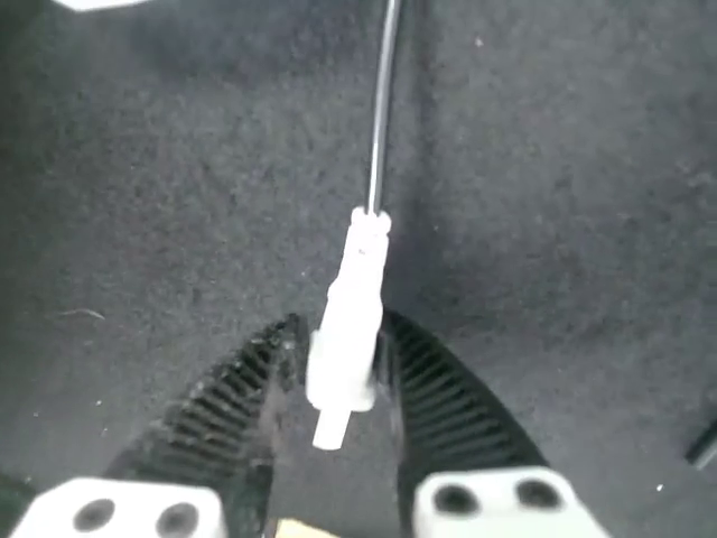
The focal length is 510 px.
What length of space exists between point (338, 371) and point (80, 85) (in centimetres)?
8.5

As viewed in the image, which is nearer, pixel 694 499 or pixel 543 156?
pixel 543 156

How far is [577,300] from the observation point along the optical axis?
130mm

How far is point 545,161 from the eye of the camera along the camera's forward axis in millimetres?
111

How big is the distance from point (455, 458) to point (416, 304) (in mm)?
54

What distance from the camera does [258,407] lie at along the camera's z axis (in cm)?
9.7

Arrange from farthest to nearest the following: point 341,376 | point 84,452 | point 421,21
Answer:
point 84,452 → point 341,376 → point 421,21

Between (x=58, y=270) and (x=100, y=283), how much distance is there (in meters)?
0.011

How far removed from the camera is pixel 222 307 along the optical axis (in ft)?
0.454

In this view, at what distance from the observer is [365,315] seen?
0.114 metres

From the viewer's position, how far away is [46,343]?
0.150 metres

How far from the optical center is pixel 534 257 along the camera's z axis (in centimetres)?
12.4

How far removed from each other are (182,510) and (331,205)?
7.0 cm

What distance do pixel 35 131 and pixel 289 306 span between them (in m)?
0.072

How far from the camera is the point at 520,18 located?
97 mm

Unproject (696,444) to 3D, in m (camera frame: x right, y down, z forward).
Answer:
(0.105, 0.056, 0.155)

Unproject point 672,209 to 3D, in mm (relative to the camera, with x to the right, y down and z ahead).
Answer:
(72, -12, 115)

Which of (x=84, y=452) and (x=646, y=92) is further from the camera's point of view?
(x=84, y=452)

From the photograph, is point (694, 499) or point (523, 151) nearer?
point (523, 151)

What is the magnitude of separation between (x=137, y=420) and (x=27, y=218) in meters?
0.074

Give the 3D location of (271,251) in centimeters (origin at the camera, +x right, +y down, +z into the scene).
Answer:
(-2.0, -0.2, 12.8)

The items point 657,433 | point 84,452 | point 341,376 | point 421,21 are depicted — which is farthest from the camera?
point 84,452

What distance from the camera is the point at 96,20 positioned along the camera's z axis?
0.333 ft
